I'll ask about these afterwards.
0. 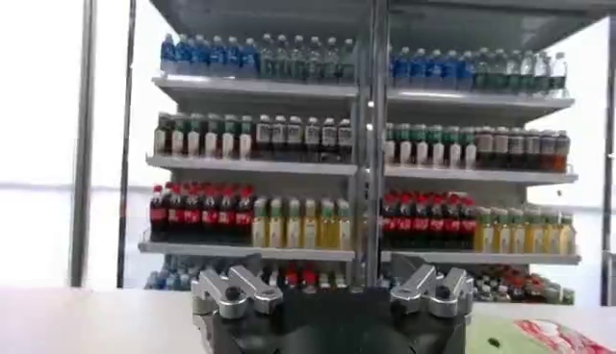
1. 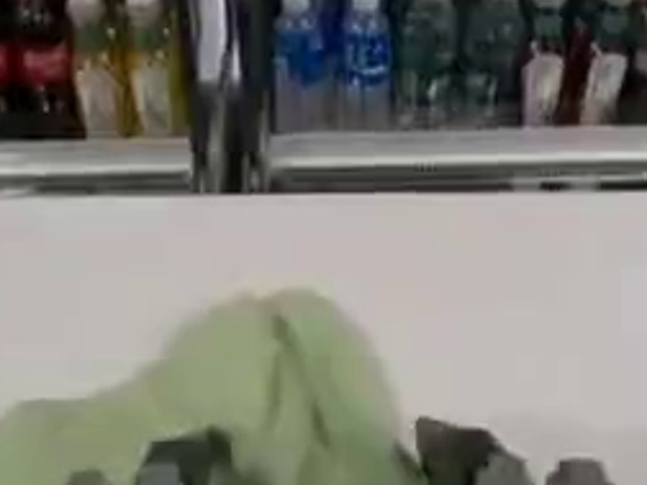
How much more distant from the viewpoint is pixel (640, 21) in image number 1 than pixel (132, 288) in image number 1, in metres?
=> approx. 0.74 metres
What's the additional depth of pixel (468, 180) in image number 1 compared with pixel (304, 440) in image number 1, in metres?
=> approx. 0.84 metres
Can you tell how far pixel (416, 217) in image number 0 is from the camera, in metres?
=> approx. 1.37 metres
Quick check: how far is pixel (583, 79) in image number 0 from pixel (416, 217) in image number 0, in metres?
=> approx. 1.70 metres
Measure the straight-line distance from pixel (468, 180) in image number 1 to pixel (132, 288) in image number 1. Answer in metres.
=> approx. 0.83 metres
